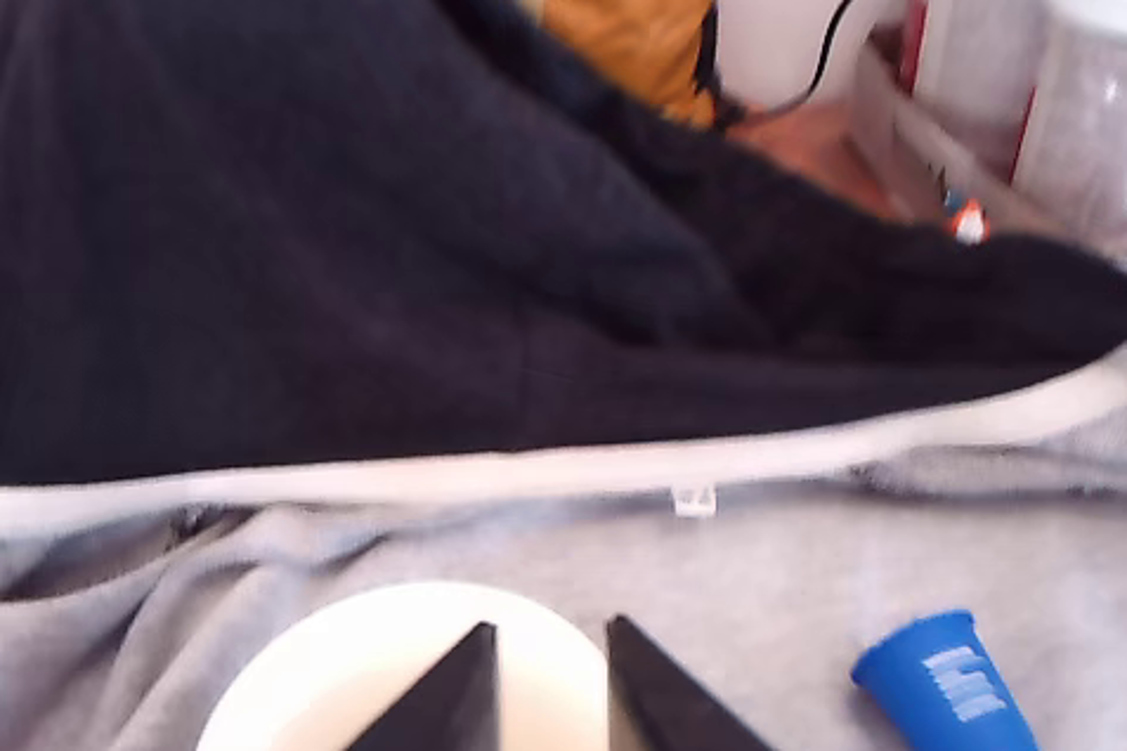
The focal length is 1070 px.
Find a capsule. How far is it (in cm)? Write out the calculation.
Position in the image: (948, 702)
Endpoints: (900, 733), (1002, 680)
Span in pixels = sqrt((1002 - 900)^2 + (733 - 680)^2) = 115 px
True span: about 2.7 cm
Depth = focal length * true span / span in pixels = 1070 * 2.7 / 115 = 25.1 cm
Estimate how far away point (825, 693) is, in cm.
27.7
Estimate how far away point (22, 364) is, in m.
0.28
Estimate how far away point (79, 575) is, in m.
0.30
